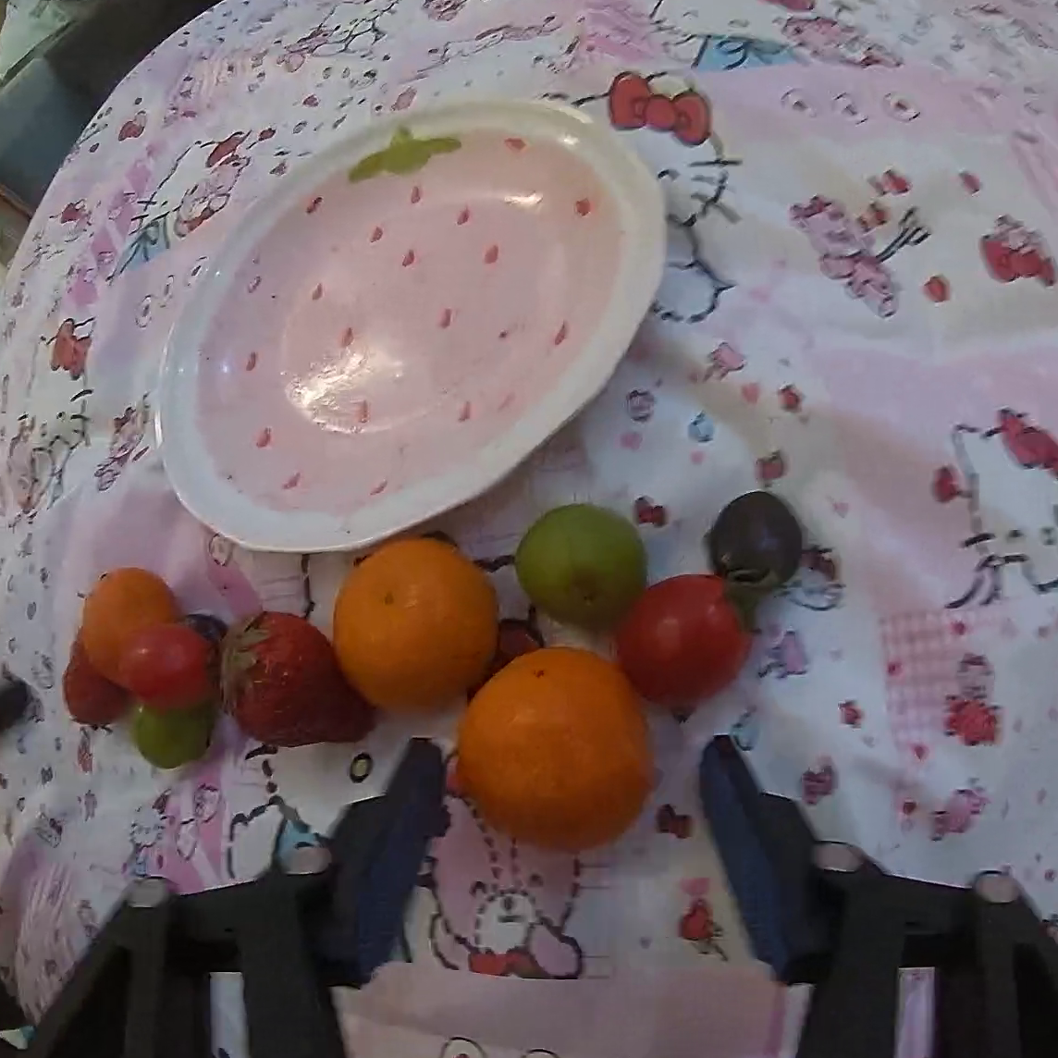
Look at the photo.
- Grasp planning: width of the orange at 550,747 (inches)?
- 1.6 inches
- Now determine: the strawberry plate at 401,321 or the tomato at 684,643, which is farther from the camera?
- the strawberry plate
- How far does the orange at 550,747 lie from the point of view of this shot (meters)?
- 0.103 meters
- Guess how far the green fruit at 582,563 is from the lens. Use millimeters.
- 131 millimeters
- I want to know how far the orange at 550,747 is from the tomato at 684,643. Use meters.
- 0.037 meters
